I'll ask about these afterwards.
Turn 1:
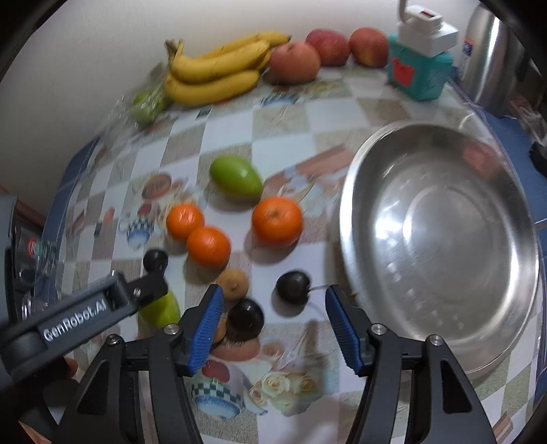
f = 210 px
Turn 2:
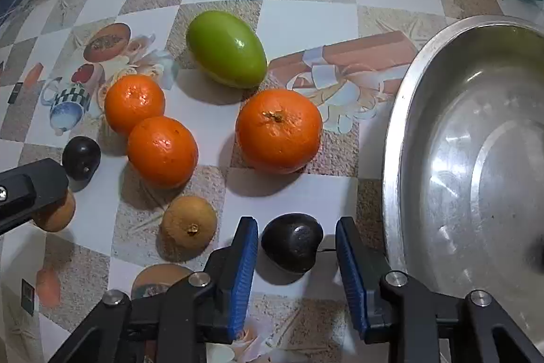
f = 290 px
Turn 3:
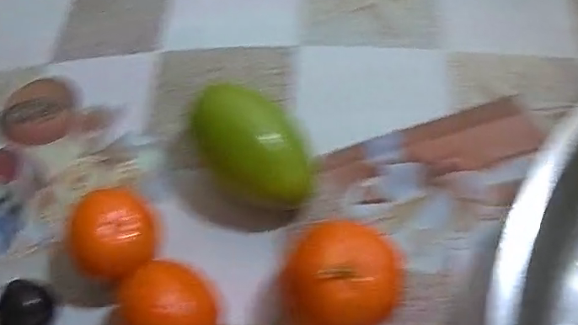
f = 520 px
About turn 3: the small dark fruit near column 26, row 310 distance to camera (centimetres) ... 18
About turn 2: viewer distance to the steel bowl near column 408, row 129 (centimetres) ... 12
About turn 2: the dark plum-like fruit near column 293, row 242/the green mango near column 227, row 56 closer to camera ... dark plum-like fruit
